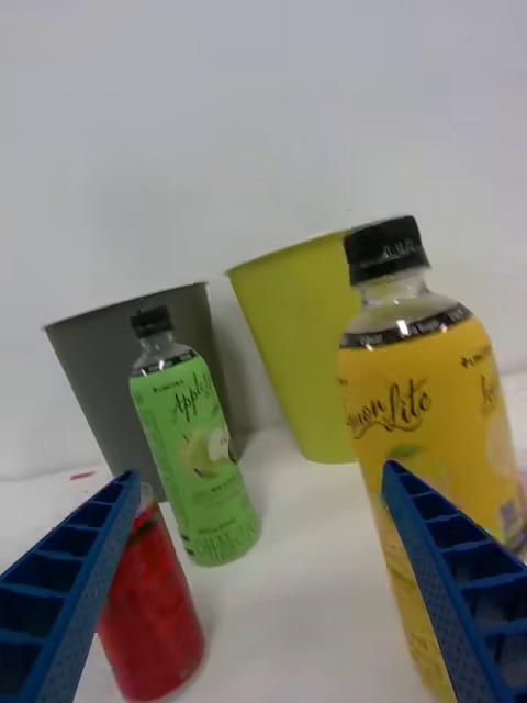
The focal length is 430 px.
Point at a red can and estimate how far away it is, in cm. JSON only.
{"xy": [150, 631], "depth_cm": 22.6}
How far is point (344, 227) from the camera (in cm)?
55.1
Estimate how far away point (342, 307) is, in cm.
40.8
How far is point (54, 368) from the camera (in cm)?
67.6
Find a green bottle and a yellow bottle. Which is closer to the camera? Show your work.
Green bottle: pixel (178, 406), depth ≈ 31.8 cm
Yellow bottle: pixel (419, 379), depth ≈ 15.3 cm
Comparison: 15.3 < 31.8
Closer: yellow bottle
